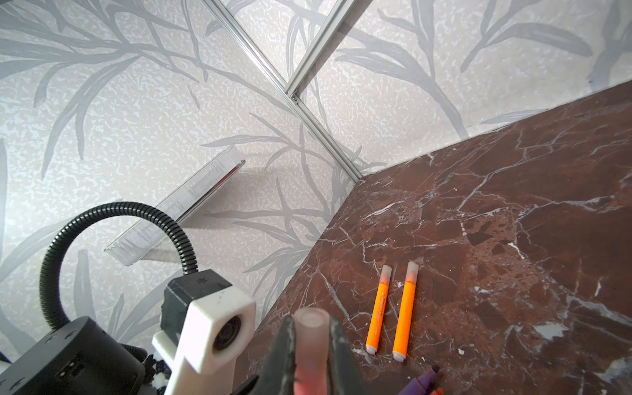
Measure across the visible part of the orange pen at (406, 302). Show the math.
Actual size ≈ 13.2 cm
Opposite edges: (398, 361), (412, 262)
Size in the image = sqrt((412 - 398)^2 + (361 - 262)^2) = 100 px
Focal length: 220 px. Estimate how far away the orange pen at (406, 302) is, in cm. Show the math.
Distance = focal length * actual size / size in the image = 220 * 13.2 / 100 = 29.0 cm
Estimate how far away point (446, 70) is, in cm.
47.2
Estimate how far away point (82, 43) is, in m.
0.570
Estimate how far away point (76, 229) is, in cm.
16.5
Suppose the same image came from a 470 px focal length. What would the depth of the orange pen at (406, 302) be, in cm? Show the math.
Distance = focal length * actual size / size in the image = 470 * 13.2 / 100 = 62.0 cm
